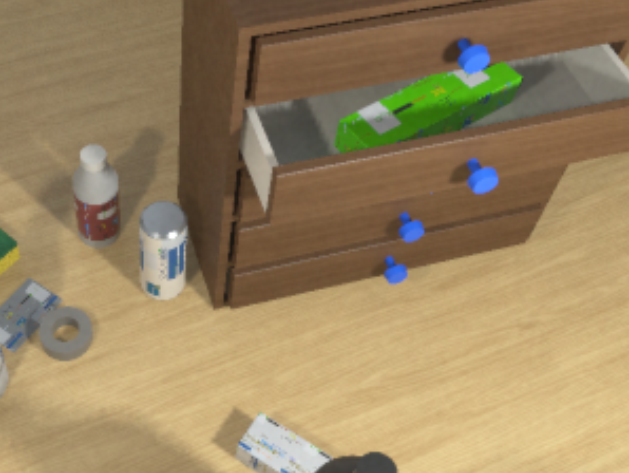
Please give distance of the spot at (x=85, y=218) from the can at pixel (x=163, y=250). Give it in centimetres.
about 13.4 centimetres
Give me the range from the camera to the spot at (x=372, y=262). Give it in centimetres.
about 110.6 centimetres
Distance of the spot at (x=509, y=123) from the lens in centimetres?
about 85.0 centimetres
Between the spot at (x=24, y=317) and the spot at (x=212, y=91), which is further from where the shot was taken?
the spot at (x=24, y=317)
What's the range from the camera to the can at pixel (x=163, y=250) in centimetres?
about 100.1 centimetres
Tell me the distance between the spot at (x=412, y=252) and the spot at (x=24, y=317). Give it in centimetres.
about 46.5 centimetres
